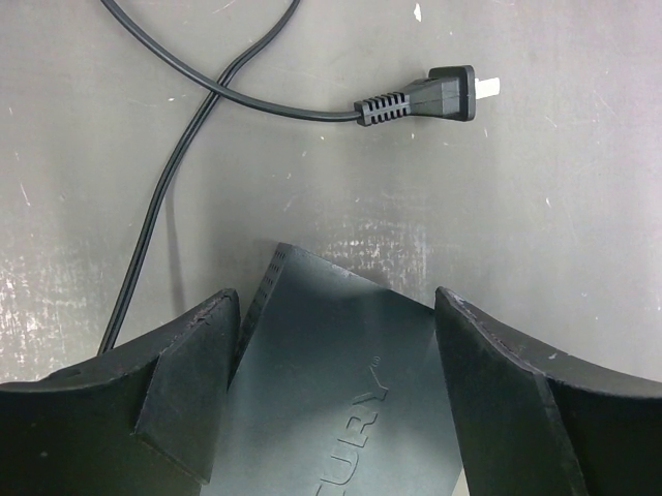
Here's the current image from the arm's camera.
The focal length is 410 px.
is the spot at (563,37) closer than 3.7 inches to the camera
no
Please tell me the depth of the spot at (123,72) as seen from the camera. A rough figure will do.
About 5 inches from the camera.
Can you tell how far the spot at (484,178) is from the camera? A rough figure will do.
Roughly 7 inches from the viewpoint.
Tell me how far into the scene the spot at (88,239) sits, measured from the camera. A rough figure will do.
Looks like 5 inches.
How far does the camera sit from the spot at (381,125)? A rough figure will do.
I'd estimate 7 inches.
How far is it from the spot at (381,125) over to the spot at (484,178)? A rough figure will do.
Roughly 2 inches.
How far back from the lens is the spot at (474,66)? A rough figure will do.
7 inches, roughly.
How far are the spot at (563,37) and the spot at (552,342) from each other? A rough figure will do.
Approximately 6 inches.
